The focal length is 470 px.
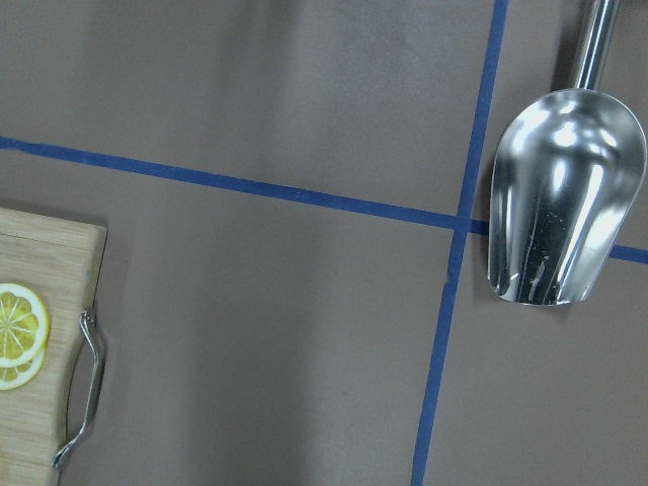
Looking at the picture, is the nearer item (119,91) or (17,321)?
(17,321)

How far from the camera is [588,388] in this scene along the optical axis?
341mm

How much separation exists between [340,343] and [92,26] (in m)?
0.309

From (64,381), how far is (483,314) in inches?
12.22

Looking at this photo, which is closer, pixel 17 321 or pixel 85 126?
pixel 17 321

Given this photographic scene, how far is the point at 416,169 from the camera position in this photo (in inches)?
13.78

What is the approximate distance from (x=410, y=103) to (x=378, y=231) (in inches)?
3.90

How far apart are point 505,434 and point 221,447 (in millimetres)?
210

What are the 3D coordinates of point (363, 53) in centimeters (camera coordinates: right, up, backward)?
(2.9, 14.2, -35.4)

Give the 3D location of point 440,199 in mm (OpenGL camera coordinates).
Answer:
(86, 31, -349)

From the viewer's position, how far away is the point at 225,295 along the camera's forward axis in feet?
1.154

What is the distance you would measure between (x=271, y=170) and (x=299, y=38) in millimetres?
103

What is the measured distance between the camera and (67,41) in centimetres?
36.1

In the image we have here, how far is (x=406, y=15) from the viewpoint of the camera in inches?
13.92

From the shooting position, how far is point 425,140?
35.0 centimetres

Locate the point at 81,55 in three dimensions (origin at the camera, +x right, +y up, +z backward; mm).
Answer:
(-188, 144, -360)

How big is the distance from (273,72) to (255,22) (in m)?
0.041

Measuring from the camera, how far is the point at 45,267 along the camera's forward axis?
33.8cm

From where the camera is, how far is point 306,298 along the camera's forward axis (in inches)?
13.78

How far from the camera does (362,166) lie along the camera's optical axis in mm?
351
